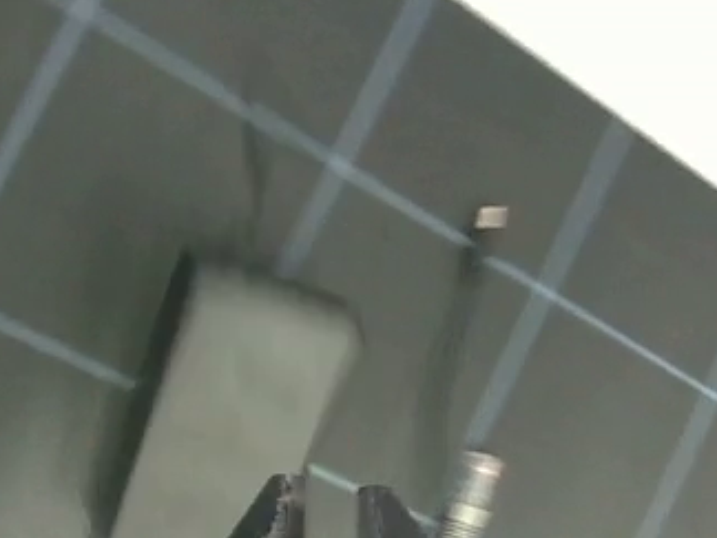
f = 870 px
[request] Sweeping your eyes across from the right edge, would the small black power adapter @ x=226, y=406 be seen before or after the midpoint?
[reply] After
[request] If the metal barrel plug @ x=472, y=499 is struck on the side facing toward the small black power adapter @ x=226, y=406, which way does it get knocked from the camera's view, left or right?
[reply] Right
[request] If detections are sorted by top-left-origin y in ascending order, which comes first, the metal barrel plug @ x=472, y=499 or the small black power adapter @ x=226, y=406?
[reply] The small black power adapter
[request] To slide the metal barrel plug @ x=472, y=499 to the nearest side edge of the photo, which way should it move, left or right?
[reply] Right
[request] Pushing a blind up over this picture from the bottom, which disappears first: the metal barrel plug @ x=472, y=499 or the small black power adapter @ x=226, y=406?
[reply] The metal barrel plug
